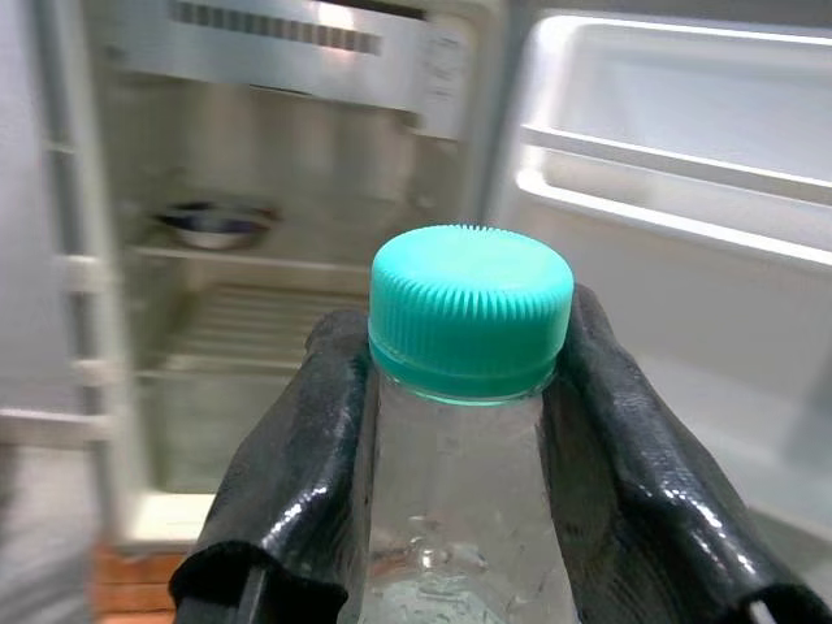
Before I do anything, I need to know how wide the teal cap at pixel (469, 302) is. About 28 mm.
